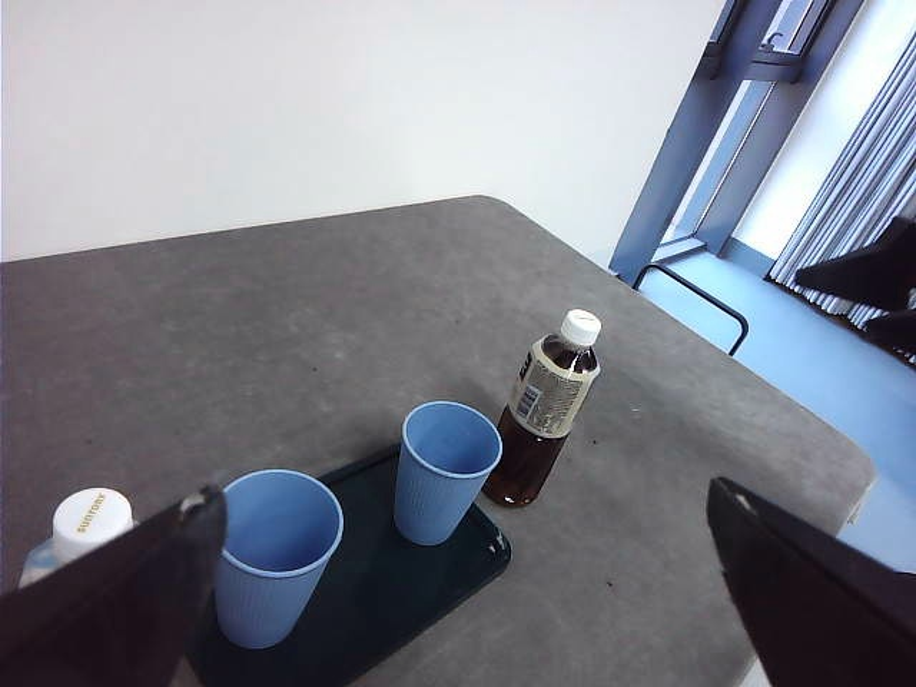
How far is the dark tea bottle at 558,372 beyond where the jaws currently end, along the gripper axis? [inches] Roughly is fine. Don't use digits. sixteen inches
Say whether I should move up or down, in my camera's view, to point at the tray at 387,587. down
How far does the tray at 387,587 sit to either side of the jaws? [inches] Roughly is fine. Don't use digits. left three inches
